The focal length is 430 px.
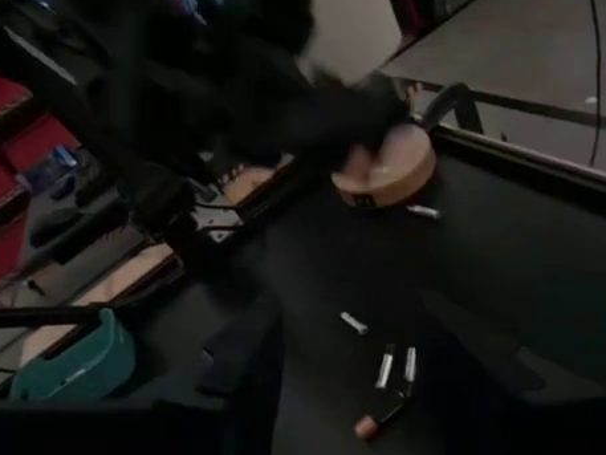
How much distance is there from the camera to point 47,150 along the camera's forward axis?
227.2cm

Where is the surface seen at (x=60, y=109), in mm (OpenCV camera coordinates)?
(-285, -138, 503)

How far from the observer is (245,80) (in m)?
0.218

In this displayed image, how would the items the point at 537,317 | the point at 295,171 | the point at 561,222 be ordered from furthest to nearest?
the point at 295,171, the point at 561,222, the point at 537,317

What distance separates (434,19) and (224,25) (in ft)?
10.069

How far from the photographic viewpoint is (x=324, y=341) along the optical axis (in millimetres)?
450

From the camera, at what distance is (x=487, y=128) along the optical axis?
192.0cm

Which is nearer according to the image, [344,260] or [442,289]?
[442,289]

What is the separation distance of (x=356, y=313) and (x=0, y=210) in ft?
8.122

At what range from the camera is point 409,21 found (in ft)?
9.606

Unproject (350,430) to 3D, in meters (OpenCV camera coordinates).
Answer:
(0.041, 0.176, 0.368)

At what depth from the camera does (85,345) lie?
600 millimetres

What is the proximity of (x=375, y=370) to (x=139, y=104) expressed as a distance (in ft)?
1.031

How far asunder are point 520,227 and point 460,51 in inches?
95.07

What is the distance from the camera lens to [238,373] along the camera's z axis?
6.5 centimetres

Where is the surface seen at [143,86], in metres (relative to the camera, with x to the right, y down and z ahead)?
(-0.069, -0.061, 0.186)

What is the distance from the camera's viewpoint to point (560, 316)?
1.166 ft

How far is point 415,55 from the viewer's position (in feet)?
9.004

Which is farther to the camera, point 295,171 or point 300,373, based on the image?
point 295,171

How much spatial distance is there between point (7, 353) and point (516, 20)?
342.5 centimetres

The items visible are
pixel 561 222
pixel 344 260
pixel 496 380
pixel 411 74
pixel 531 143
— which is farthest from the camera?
pixel 411 74

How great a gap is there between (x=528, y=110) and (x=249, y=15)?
1948 millimetres

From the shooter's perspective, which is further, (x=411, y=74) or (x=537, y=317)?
(x=411, y=74)
